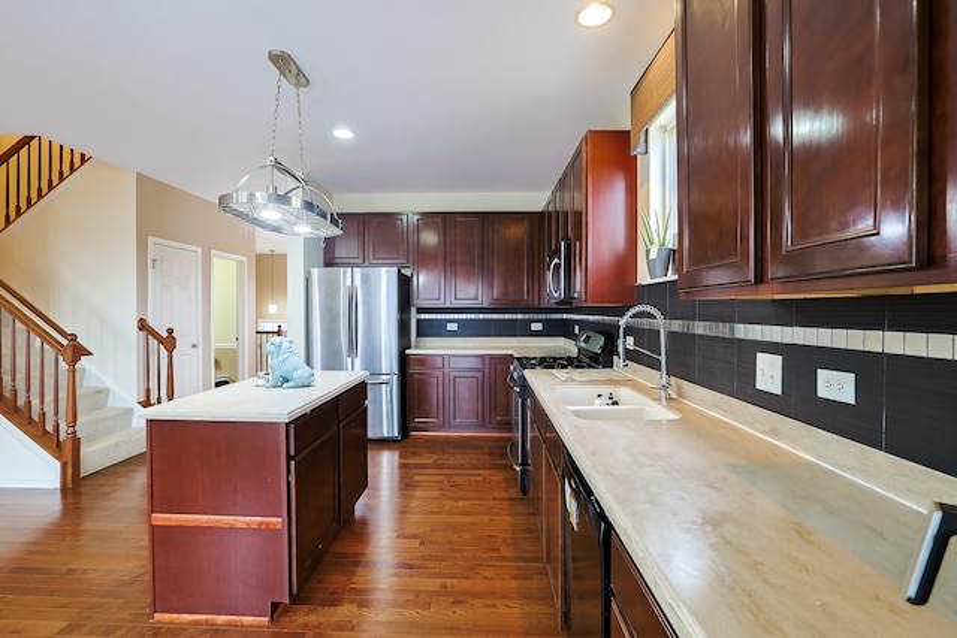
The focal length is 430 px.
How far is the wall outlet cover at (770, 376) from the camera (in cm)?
138.0
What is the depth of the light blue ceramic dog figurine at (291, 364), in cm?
231.8
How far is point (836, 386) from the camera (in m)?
1.111
